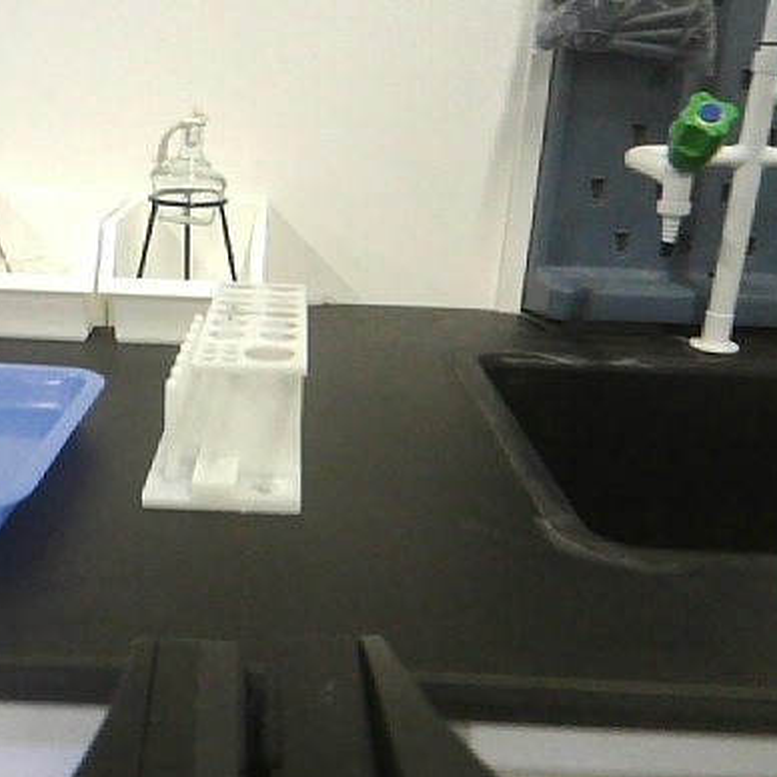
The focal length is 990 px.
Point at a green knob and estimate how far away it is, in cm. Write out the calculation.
Location: (699, 131)
Edge pixels: (674, 119), (719, 146)
Size in the image = √((719 − 674)² + (146 − 119)²) = 52 px
Actual size ≈ 3.9 cm
Distance = focal length × actual size ÷ size in the image = 990 × 3.9 ÷ 52 = 74.2 cm
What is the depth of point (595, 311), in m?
1.04
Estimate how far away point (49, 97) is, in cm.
109.0
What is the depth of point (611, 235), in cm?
109.8
